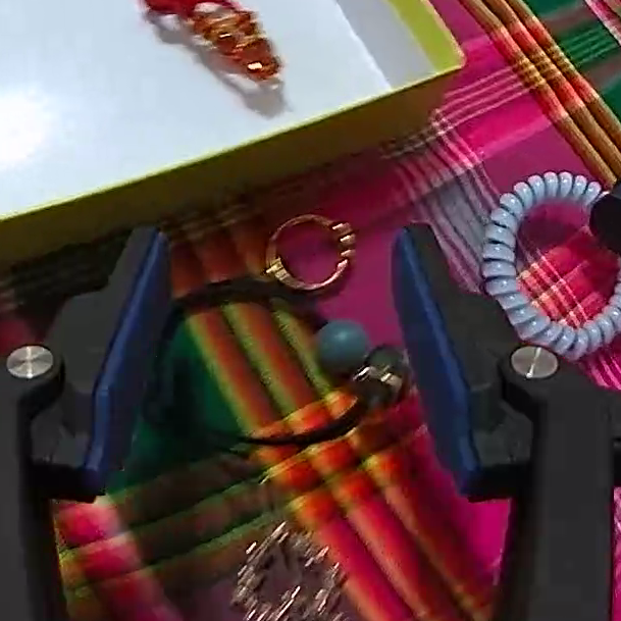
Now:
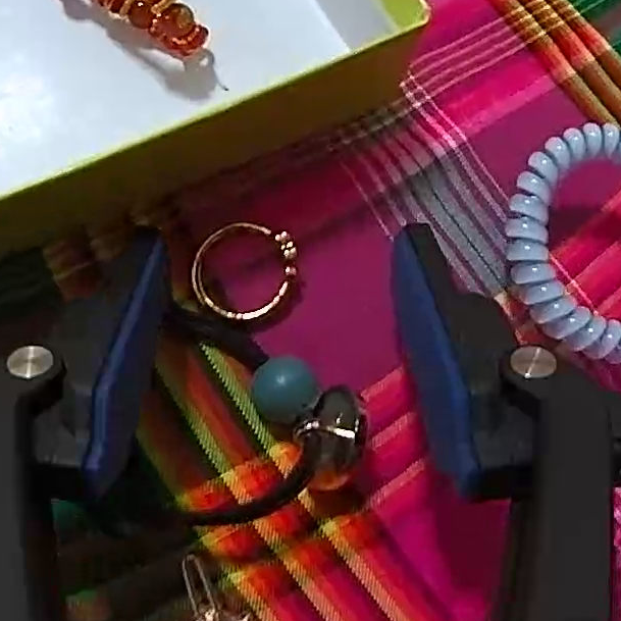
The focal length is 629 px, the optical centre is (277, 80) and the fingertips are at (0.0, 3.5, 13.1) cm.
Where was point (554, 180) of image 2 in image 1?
[521, 215]
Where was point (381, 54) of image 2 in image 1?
[421, 91]
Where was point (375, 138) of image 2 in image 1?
[410, 156]
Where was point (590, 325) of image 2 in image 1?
[550, 328]
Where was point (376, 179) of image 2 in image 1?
[411, 189]
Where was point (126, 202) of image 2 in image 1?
[209, 198]
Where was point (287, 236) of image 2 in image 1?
[344, 227]
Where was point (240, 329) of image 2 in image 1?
[305, 298]
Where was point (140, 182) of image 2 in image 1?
[220, 182]
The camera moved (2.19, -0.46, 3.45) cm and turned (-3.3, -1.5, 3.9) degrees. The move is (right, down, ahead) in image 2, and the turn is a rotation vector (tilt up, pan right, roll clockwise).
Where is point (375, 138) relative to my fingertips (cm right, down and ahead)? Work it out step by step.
Match in image 1: (410, 156)
Lens distortion: small
With the camera's turn undone = (410, 156) rotated by (3.3, 1.5, -3.9) degrees = (430, 110)
Shift in x = 430 − 375 = 55 px
Pixels from centre = 430 − 277 = 153 px
Depth = (focal length × move right − pixels from centre × move ahead) ÷ shift = (629 × 2.19 − 153 × 3.45) ÷ 55 = (1377.51 − 527.85) ÷ 55 = 849.66 ÷ 55 = 15.4 cm
Right of the camera = (x − centre x) × depth ÷ focal length = (375 − 277) × 15.4 ÷ 629 = 2.4 cm
Down from the camera = (y − centre y) × depth ÷ focal length = (138 − 80) × 15.4 ÷ 629 = 1.4 cm
Offset = (right, down, depth) − fingertips = (2.4, 1.4, 15.4) − (0.0, 3.5, 13.1) = (2.4, -2.1, 2.3) cm
Between the fingers? no
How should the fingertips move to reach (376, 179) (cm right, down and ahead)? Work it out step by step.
Match in image 1: (411, 189)
Lens distortion: small
With the camera's turn undone = (411, 189) rotated by (3.3, 1.5, -3.9) degrees = (433, 143)
Shift in x = 433 − 376 = 57 px
Pixels from centre = 433 − 277 = 156 px
Depth = (focal length × move right − pixels from centre × move ahead) ÷ shift = (629 × 2.19 − 156 × 3.45) ÷ 57 = (1377.51 − 538.2) ÷ 57 = 839.31 ÷ 57 = 14.7 cm
Right of the camera = (x − centre x) × depth ÷ focal length = (376 − 277) × 14.7 ÷ 629 = 2.3 cm
Down from the camera = (y − centre y) × depth ÷ focal length = (179 − 80) × 14.7 ÷ 629 = 2.3 cm
Offset = (right, down, depth) − fingertips = (2.3, 2.3, 14.7) − (0.0, 3.5, 13.1) = (2.3, -1.2, 1.6) cm
Between the fingers? no
